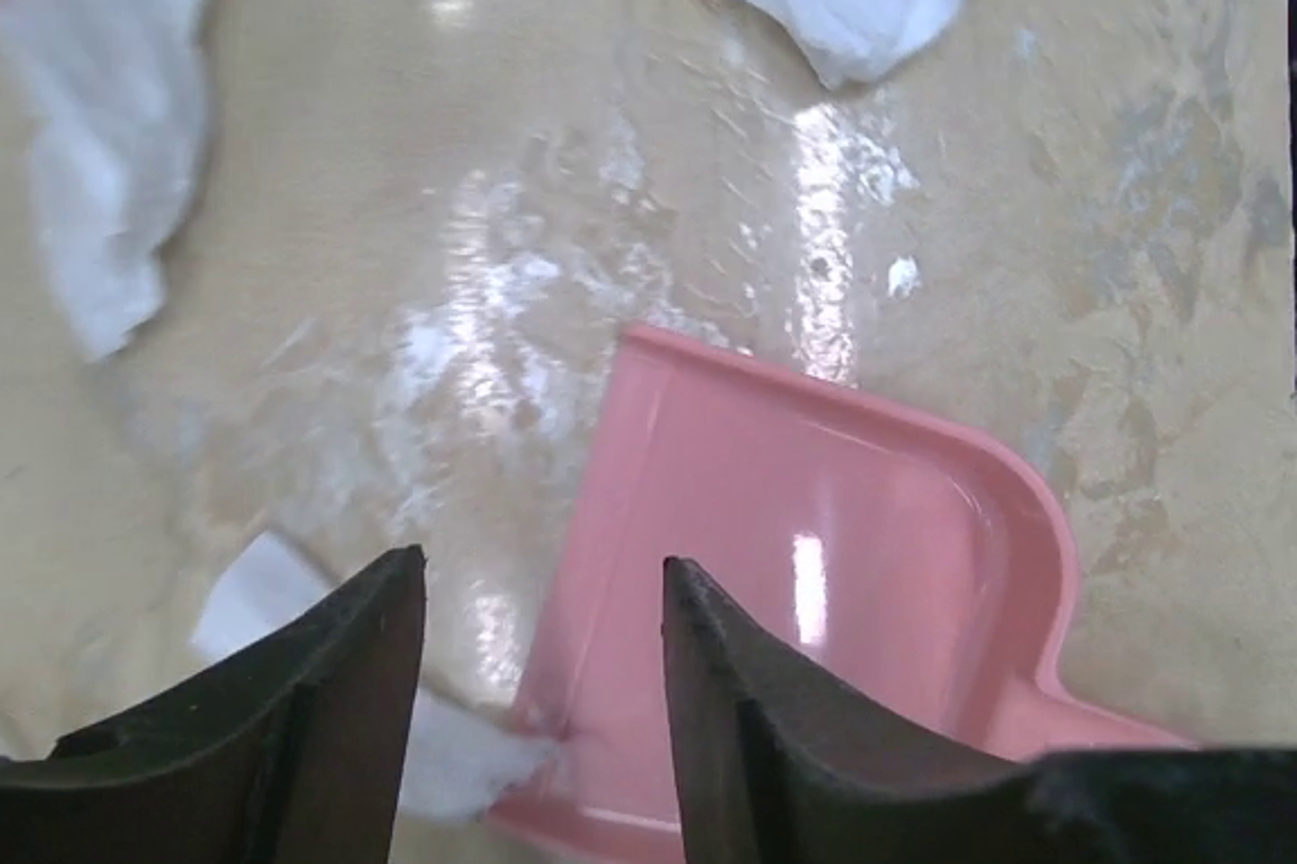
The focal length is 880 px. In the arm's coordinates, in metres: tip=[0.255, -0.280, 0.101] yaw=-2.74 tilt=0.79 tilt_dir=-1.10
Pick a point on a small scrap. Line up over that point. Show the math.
Small scrap: pixel (454, 754)
Where the gripper would land: (577, 503)
Offset right in the picture ≈ -0.034 m
Offset up in the picture ≈ -0.072 m
Picture right, in the arm's axes = (cos(yaw), sin(yaw)) = (cos(-2.74), sin(-2.74)) = (-0.920, -0.391)
Picture up, in the arm's axes = (-sin(yaw), cos(yaw)) = (0.391, -0.920)
Move = offset right · picture right + offset up · picture up = -0.034 · (-0.920, -0.391) + (-0.072) · (0.391, -0.920) = (0.003, 0.080) m
Goal = tip + move = (0.255, -0.280) + (0.003, 0.080) = (0.258, -0.200) m
Distance to move = √(0.003² + 0.080²) = 0.080 m
Lined up already (within 0.02 m)? 0.080 ≥ 0.02, so no
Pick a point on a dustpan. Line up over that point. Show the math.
Dustpan: pixel (846, 565)
Where the gripper would land: (577, 503)
Offset right in the picture ≈ 0.075 m
Offset up in the picture ≈ -0.017 m
Picture right, in the arm's axes = (cos(yaw), sin(yaw)) = (cos(-2.74), sin(-2.74)) = (-0.920, -0.391)
Picture up, in the arm's axes = (-sin(yaw), cos(yaw)) = (0.391, -0.920)
Move = offset right · picture right + offset up · picture up = 0.075 · (-0.920, -0.391) + (-0.017) · (0.391, -0.920) = (-0.076, -0.014) m
Goal = tip + move = (0.255, -0.280) + (-0.076, -0.014) = (0.179, -0.294) m
Distance to move = √((-0.076)² + (-0.014)²) = 0.077 m
Lined up already (within 0.02 m)? 0.077 ≥ 0.02, so no
